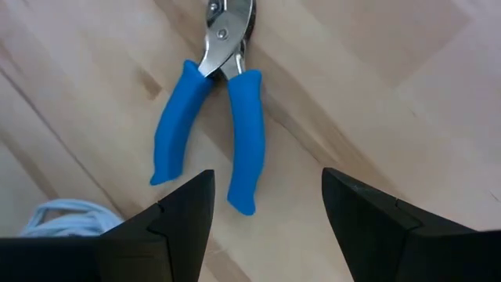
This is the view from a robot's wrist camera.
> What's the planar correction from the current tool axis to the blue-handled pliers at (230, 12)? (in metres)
left 0.020; up 0.071
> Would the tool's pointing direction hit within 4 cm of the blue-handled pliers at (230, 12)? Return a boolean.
false
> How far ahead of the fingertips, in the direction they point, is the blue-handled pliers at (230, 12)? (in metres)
0.050
